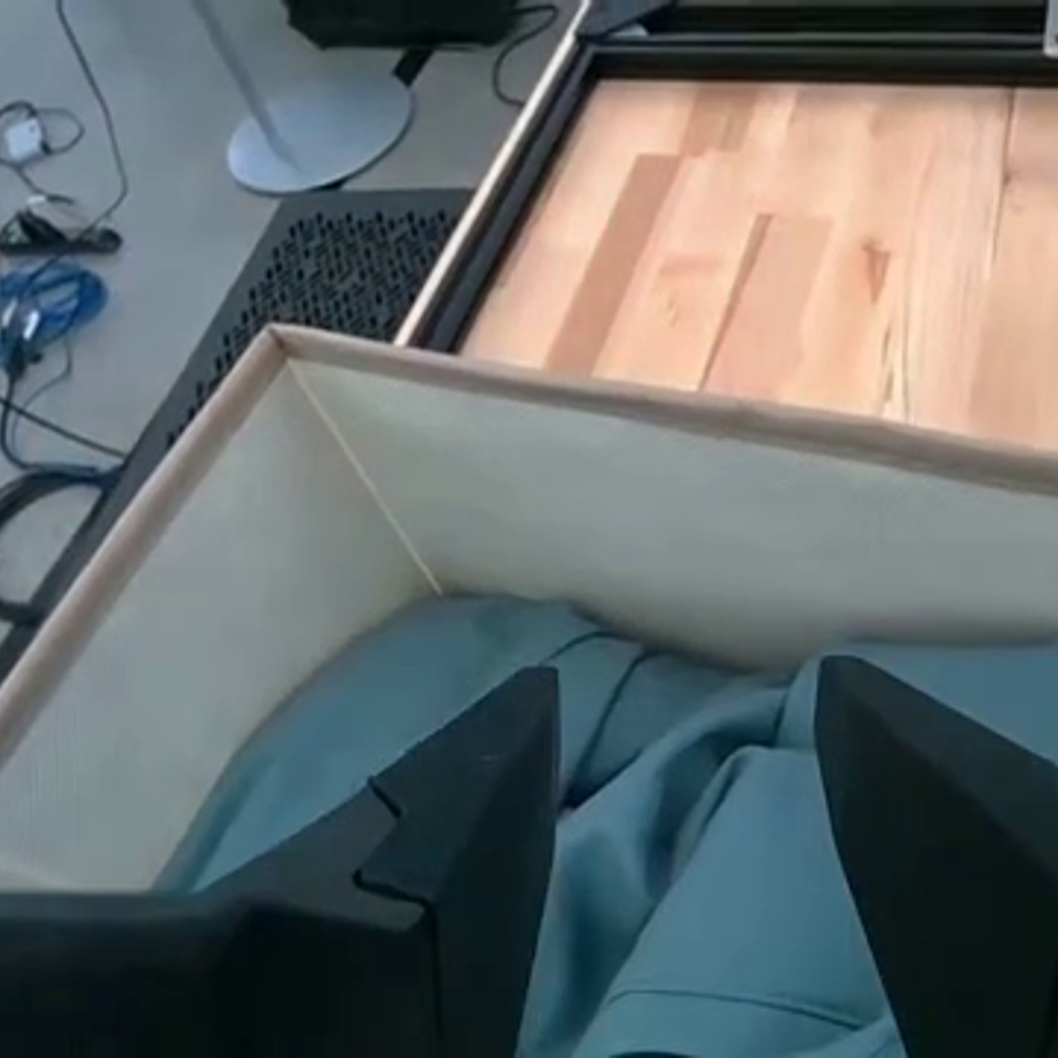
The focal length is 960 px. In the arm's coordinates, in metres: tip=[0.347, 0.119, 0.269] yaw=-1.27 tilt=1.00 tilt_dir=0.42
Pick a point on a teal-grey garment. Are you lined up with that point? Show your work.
Teal-grey garment: at (703, 953)
Going straight down, the gripper lands at: (761, 947)
Error right in the image ≈ -0.012 m
Error up in the image ≈ -0.002 m
Image right, in the arm's axes = (cos(yaw), sin(yaw)) = (cos(-1.27), sin(-1.27)) = (0.296, -0.955)
Image up, in the arm's axes = (-sin(yaw), cos(yaw)) = (0.955, 0.296)
Move = error right · image right + error up · image up = -0.012 · (0.296, -0.955) + (-0.002) · (0.955, 0.296) = (-0.005, 0.011) m
New position = tip + move = (0.347, 0.119) + (-0.005, 0.011) = (0.342, 0.130) m
Distance to move = √((-0.005)² + 0.011²) = 0.012 m
Lined up (within 0.02 m)? 0.012 < 0.02, so yes
